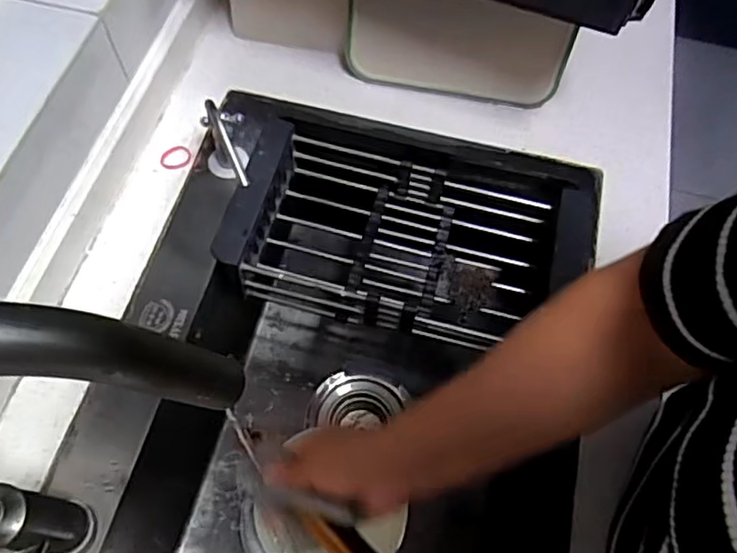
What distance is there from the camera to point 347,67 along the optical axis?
72.4 cm

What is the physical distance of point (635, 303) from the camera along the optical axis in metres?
0.380

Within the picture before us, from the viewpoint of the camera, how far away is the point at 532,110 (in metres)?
0.700

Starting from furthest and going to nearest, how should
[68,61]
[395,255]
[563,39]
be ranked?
[395,255]
[563,39]
[68,61]

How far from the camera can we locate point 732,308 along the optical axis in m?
0.310

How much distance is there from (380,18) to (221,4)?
0.228m

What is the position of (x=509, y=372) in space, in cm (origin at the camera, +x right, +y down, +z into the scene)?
(9.1, 6.2, 40.2)

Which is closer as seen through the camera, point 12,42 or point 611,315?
point 611,315

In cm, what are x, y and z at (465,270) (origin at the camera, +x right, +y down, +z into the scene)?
(10.9, -0.6, 70.2)

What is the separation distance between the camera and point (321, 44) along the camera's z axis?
721 millimetres

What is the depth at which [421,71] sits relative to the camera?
2.277ft

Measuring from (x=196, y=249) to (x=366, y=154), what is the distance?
0.247 m

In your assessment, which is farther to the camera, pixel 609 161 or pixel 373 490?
pixel 609 161

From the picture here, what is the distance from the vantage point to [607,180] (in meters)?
0.679

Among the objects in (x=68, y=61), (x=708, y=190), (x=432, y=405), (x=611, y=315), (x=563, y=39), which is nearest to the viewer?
(x=611, y=315)

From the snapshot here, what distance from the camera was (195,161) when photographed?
674mm

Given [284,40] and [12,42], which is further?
[284,40]

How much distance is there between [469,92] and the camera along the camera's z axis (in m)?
0.707

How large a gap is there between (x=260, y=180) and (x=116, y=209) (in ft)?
0.498

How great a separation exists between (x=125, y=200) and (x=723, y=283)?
560mm

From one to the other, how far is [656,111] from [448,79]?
0.743 feet

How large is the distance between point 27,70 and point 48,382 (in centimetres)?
28.2

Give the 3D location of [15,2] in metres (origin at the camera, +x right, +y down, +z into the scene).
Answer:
(-0.330, -0.256, 0.583)
